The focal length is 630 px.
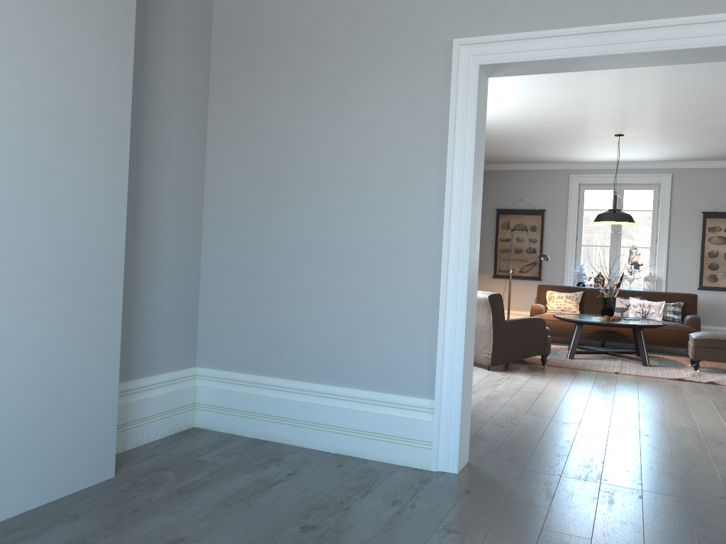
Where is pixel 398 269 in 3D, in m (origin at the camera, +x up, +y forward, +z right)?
(-0.01, 3.33, 0.19)

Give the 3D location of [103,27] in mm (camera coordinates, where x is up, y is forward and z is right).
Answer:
(1038, 2709, -1117)

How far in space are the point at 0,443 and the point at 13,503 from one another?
0.25 meters

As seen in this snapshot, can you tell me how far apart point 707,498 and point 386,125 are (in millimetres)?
2436

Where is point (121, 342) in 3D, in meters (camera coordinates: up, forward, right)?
(-0.39, 3.27, -1.26)

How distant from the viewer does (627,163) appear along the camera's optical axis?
31.2 feet

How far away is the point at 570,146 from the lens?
855 centimetres

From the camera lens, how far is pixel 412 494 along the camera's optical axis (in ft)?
9.43

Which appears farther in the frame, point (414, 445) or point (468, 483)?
point (414, 445)

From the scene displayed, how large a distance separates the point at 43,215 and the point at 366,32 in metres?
1.91

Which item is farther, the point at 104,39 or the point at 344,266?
the point at 344,266

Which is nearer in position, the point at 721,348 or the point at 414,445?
the point at 414,445

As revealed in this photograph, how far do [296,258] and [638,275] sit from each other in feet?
24.6

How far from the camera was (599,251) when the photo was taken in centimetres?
974

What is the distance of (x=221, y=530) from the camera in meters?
2.39

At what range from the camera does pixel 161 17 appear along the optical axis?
135 inches

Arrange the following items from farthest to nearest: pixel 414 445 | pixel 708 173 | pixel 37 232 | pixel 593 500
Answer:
pixel 708 173 → pixel 414 445 → pixel 593 500 → pixel 37 232

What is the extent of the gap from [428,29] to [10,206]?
2156 millimetres

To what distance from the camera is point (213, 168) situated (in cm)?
381

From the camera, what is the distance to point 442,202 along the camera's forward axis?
10.6ft

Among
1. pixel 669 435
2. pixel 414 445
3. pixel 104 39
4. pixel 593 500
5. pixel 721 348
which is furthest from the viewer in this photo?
pixel 721 348

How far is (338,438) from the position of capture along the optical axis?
3.42 m

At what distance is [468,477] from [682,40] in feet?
7.46
